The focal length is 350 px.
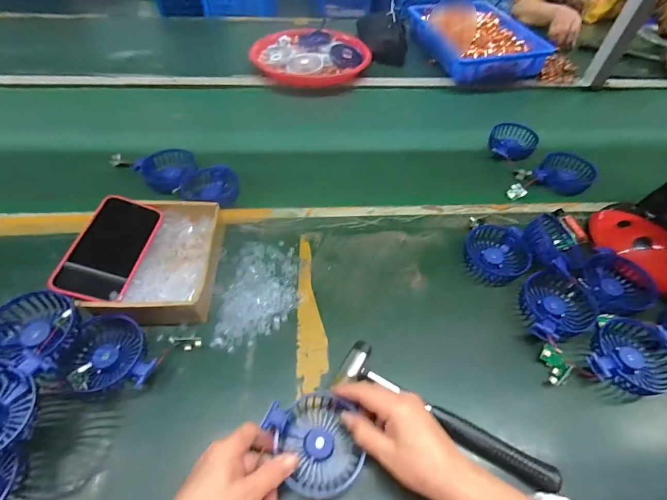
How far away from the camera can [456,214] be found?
58.0cm

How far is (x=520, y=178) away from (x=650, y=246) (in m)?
0.22

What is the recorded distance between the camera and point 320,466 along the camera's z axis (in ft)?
1.19

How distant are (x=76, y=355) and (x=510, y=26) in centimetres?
114.7

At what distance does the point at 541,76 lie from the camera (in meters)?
0.86

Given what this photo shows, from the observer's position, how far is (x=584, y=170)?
2.079 feet

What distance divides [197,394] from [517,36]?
1054mm

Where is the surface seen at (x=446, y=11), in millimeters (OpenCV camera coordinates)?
(307, -647, 963)

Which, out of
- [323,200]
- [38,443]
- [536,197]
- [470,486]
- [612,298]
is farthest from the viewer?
[323,200]

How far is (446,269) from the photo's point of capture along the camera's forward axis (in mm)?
528

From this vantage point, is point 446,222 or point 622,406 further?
point 446,222

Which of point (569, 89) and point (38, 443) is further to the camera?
point (569, 89)

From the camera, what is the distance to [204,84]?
0.81 meters

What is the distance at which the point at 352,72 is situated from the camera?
846mm

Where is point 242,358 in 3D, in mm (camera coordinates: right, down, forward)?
(-111, 132, 432)

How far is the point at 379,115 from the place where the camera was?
903 mm

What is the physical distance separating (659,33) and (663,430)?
1157 millimetres

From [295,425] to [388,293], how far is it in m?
0.21

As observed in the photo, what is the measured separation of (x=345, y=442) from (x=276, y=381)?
106 millimetres

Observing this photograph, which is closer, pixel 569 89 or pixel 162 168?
pixel 162 168

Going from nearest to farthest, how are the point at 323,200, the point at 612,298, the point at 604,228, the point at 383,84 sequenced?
the point at 612,298
the point at 604,228
the point at 383,84
the point at 323,200

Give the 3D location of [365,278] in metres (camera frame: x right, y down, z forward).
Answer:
(0.046, 0.040, 0.510)

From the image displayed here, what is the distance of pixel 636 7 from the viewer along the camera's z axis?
0.73 metres
